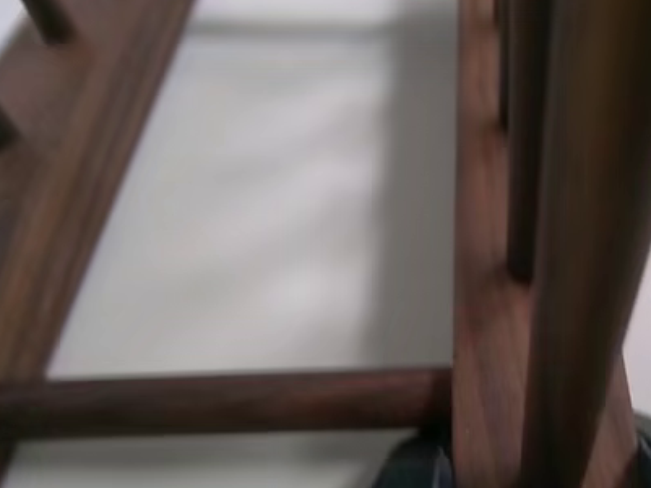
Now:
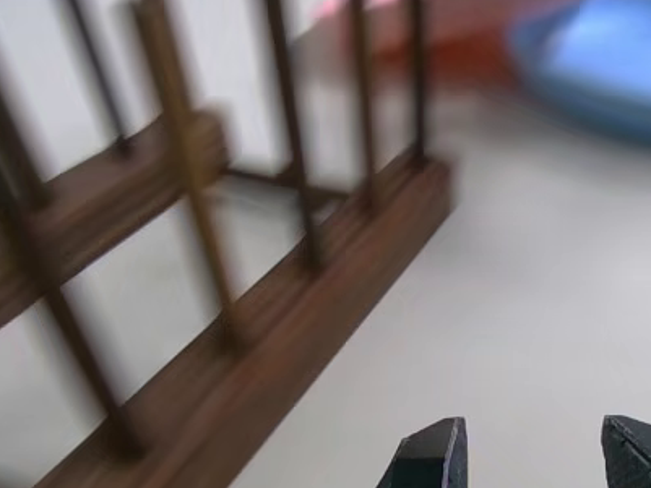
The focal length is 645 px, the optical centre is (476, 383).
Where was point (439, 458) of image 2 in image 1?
on the gripper
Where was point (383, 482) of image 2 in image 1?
on the gripper
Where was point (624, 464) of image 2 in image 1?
on the gripper
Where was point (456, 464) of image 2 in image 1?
on the gripper
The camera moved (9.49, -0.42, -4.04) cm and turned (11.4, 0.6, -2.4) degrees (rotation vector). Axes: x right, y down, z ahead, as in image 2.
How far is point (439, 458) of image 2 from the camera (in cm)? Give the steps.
In image 1: it moves with the camera, so can't triangulate
Estimated depth ≈ 7.9 cm
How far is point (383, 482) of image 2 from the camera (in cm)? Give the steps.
In image 1: it moves with the camera, so can't triangulate
Estimated depth ≈ 7.7 cm
